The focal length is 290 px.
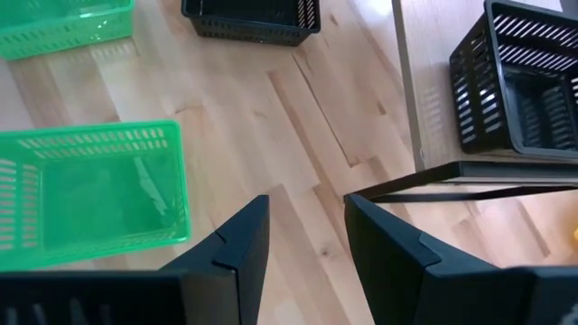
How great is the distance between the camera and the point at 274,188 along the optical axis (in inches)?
13.48

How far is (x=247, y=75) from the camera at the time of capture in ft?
1.204

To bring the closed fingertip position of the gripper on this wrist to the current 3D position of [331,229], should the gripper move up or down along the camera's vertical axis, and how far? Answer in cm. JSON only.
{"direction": "down", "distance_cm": 6.0}

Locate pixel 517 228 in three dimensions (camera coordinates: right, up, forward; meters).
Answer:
(0.319, -0.091, 0.406)

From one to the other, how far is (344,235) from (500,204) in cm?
24.1

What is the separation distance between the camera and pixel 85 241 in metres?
0.287

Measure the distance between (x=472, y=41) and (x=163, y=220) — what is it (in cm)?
31.7

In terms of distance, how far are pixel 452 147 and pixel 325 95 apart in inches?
7.52

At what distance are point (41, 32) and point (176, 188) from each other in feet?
0.642

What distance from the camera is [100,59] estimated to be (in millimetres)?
331

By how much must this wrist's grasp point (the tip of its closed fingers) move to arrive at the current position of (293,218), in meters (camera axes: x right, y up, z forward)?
(-0.004, -0.045, 0.231)

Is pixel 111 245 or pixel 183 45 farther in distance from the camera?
pixel 183 45

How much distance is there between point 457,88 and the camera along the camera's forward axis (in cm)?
23.4

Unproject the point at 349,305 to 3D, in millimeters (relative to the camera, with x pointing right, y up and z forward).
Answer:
(71, -161, 333)

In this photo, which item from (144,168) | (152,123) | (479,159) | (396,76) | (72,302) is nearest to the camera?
(72,302)

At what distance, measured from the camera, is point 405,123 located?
40.2 cm

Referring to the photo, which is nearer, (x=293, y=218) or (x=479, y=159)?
(x=479, y=159)

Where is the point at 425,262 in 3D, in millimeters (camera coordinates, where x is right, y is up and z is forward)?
(29, -21, 62)

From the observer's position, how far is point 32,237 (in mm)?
274

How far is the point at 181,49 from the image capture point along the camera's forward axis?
0.355 meters

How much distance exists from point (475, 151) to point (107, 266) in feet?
1.113

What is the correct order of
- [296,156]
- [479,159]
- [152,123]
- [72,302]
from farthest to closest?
[296,156]
[152,123]
[479,159]
[72,302]

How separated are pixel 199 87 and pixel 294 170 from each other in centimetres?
15.0

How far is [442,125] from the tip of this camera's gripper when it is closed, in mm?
174

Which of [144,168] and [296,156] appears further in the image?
[296,156]

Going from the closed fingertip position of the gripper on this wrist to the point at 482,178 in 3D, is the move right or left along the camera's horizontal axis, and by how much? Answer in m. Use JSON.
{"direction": "right", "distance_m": 0.118}

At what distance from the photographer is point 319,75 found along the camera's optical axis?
39.0 centimetres
